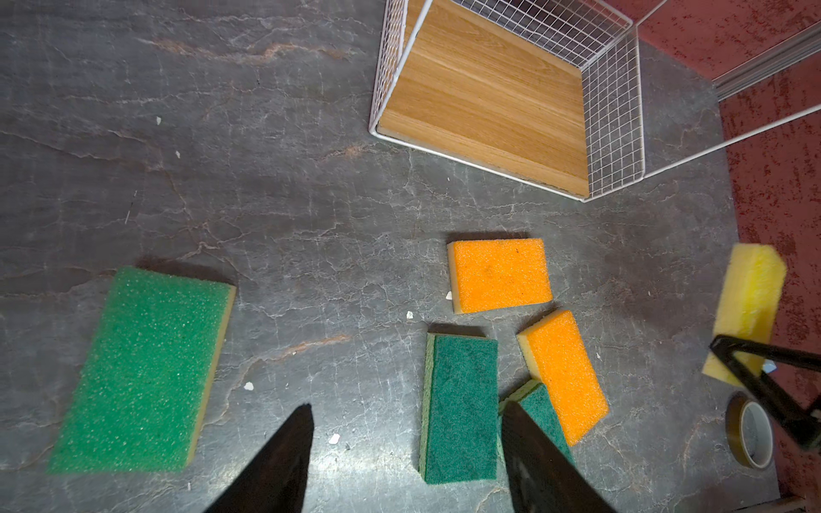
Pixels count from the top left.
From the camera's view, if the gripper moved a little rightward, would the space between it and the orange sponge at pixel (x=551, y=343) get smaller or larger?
Smaller.
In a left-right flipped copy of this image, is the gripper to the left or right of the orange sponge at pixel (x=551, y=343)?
Right.
